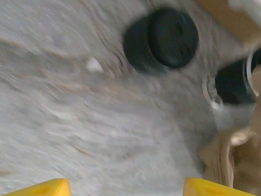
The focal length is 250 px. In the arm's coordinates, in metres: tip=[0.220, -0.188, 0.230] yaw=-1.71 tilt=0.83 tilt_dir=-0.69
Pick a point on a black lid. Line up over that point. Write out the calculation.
Black lid: pixel (162, 39)
Spot straight below the gripper: (29, 168)
Error right in the image ≈ 0.133 m
Error up in the image ≈ 0.156 m
Image right, in the arm's axes = (cos(yaw), sin(yaw)) = (cos(-1.71), sin(-1.71)) = (-0.139, -0.990)
Image up, in the arm's axes = (-sin(yaw), cos(yaw)) = (0.990, -0.139)
Move = error right × image right + error up × image up = 0.133 × (-0.139, -0.990) + 0.156 × (0.990, -0.139) = (0.136, -0.153) m
New position = tip + move = (0.220, -0.188) + (0.136, -0.153) = (0.356, -0.341) m
Length of the move = √(0.136² + (-0.153)²) = 0.205 m
Lined up to begin with (within 0.02 m)? 0.205 ≥ 0.02, so no
